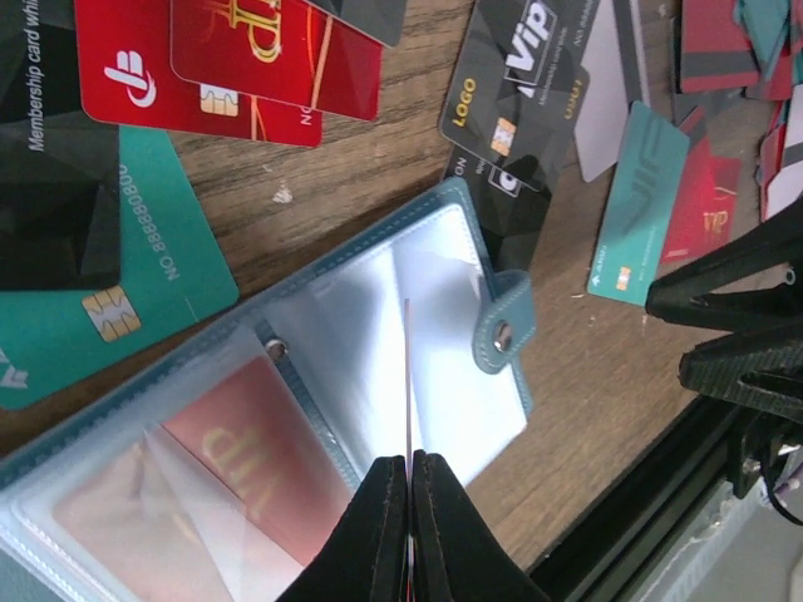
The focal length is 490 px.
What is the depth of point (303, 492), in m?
0.137
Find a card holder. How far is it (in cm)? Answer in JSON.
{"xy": [241, 445], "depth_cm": 12.4}
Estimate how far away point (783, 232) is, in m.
0.155
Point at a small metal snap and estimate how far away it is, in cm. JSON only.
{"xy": [503, 332], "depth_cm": 15.0}
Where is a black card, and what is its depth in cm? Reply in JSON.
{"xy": [520, 82], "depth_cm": 16.9}
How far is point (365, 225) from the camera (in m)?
0.145
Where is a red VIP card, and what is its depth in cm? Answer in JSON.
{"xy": [282, 50], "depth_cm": 11.9}
